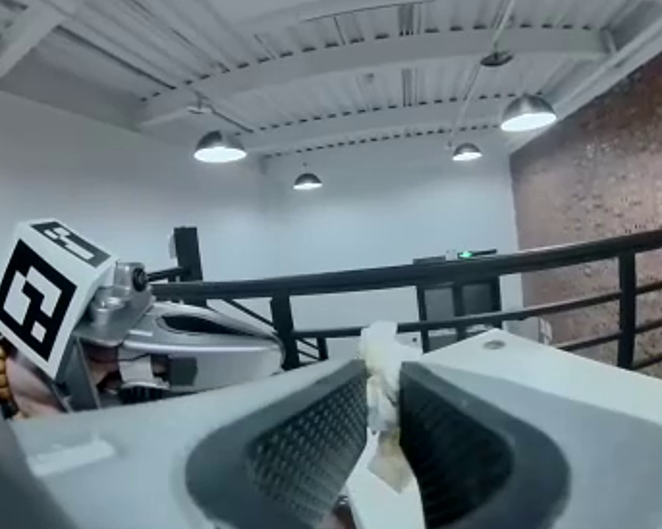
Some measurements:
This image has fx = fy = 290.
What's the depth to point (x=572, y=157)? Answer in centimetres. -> approximately 312.1 centimetres
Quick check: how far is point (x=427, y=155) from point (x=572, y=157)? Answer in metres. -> approximately 3.229 metres
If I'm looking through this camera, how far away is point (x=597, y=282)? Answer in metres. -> approximately 3.006 metres
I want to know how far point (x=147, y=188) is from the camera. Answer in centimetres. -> approximately 371.7 centimetres
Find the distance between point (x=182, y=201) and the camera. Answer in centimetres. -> approximately 437.4 centimetres
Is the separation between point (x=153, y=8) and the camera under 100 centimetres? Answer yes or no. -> no
